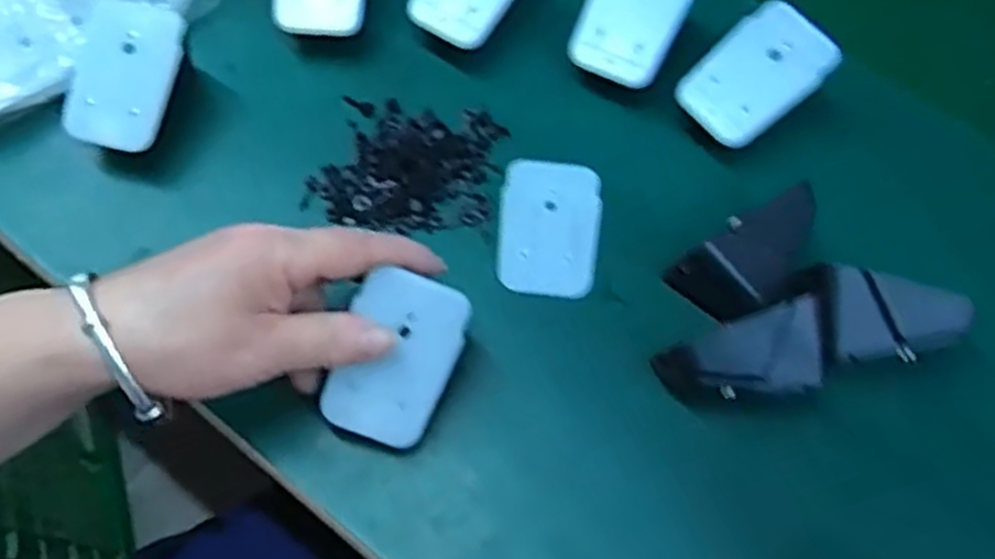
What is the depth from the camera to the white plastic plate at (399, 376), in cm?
34.2
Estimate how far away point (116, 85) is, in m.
0.392
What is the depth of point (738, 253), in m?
0.359
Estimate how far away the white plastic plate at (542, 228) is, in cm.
40.2
